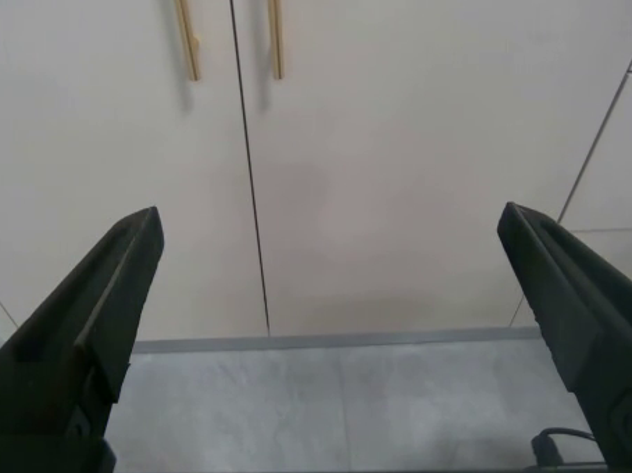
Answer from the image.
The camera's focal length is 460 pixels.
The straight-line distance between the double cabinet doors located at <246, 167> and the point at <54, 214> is 0.257 m.
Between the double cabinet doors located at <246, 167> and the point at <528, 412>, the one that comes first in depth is the double cabinet doors located at <246, 167>.
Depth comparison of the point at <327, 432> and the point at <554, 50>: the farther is the point at <327, 432>.
